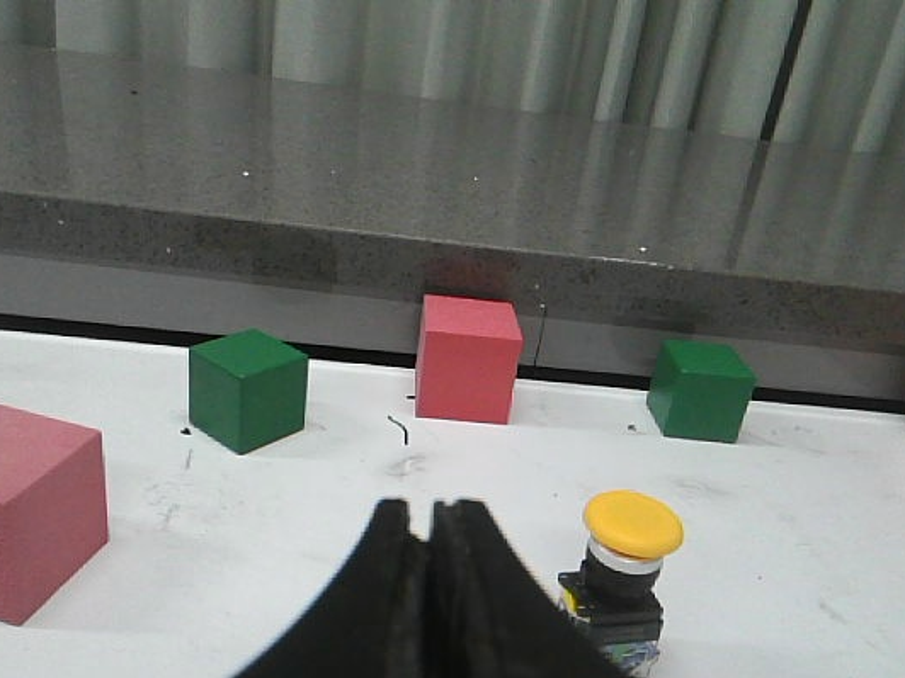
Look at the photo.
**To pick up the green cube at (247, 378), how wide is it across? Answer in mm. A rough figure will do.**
65 millimeters.

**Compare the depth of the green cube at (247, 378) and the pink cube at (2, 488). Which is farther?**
The green cube.

